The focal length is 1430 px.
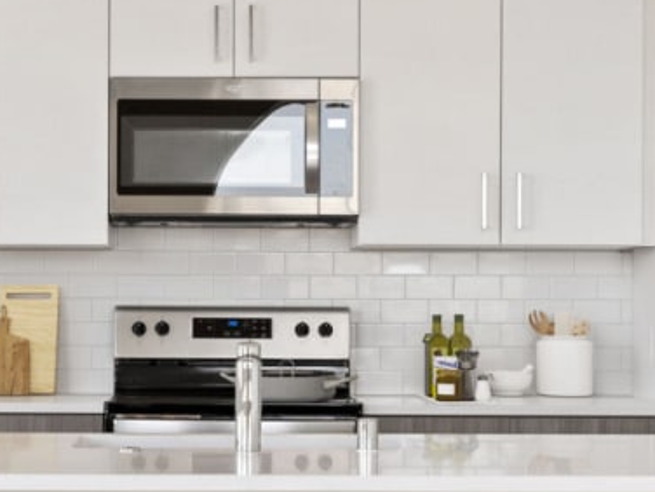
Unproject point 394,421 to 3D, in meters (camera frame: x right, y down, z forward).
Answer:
(0.20, 0.52, 4.26)

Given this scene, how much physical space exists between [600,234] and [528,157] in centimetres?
32

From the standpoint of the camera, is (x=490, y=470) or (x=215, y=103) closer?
(x=490, y=470)

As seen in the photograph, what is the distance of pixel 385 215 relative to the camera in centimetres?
447

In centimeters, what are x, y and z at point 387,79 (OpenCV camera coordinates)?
(18, -51, 447)

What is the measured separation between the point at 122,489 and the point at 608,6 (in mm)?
2732

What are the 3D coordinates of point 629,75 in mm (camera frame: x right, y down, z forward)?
(915, -513, 4499)

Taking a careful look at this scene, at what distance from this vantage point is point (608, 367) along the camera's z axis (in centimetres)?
481

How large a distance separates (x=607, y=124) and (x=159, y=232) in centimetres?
147

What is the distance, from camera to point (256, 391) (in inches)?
106

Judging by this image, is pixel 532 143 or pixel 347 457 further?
pixel 532 143

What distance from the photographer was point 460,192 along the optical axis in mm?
4482

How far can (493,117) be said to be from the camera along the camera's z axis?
14.7ft

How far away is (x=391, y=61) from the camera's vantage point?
4.48 m

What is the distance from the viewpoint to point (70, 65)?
4.39 metres

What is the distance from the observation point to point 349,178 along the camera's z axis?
4.46 m

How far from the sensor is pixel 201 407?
14.0ft

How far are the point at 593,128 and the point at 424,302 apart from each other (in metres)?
0.81

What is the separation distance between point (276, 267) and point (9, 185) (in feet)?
3.12

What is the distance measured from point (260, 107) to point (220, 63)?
183 mm
